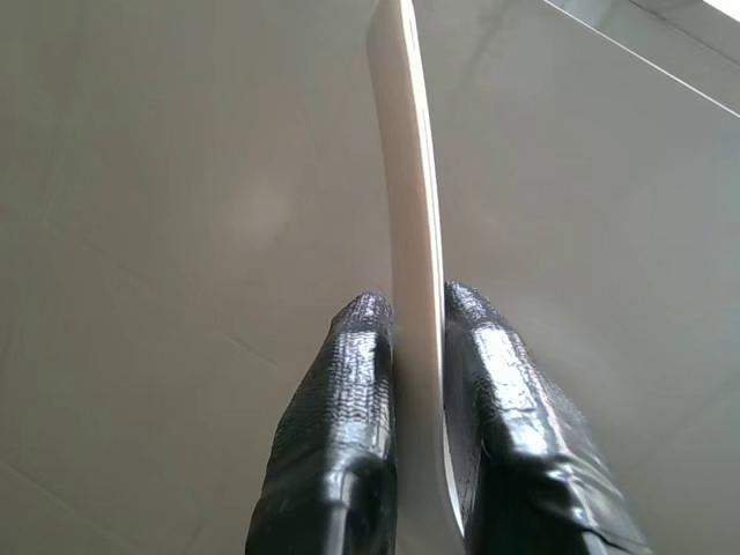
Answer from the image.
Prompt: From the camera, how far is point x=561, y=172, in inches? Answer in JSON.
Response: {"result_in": 8.7}

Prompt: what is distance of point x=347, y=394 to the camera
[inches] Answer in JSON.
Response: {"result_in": 2.5}

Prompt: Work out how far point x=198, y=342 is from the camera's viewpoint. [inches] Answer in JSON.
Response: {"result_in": 11.9}

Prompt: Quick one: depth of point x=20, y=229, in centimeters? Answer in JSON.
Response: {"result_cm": 30.2}

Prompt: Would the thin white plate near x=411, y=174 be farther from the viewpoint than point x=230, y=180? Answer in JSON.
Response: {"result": false}

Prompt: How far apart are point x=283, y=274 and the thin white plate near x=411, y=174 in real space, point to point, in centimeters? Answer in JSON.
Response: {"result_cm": 19.9}

